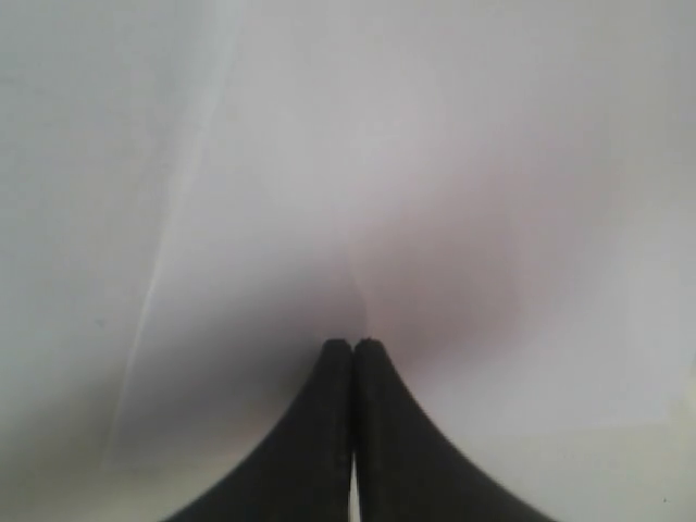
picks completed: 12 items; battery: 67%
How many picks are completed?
12 items
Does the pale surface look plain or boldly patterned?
mostly plain
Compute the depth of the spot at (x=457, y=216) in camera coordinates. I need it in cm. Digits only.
15.0
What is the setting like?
The view is a blurry close-up of a pale, whitish surface.
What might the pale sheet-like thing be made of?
possibly paper or plastic
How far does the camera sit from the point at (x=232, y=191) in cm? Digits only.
10.7
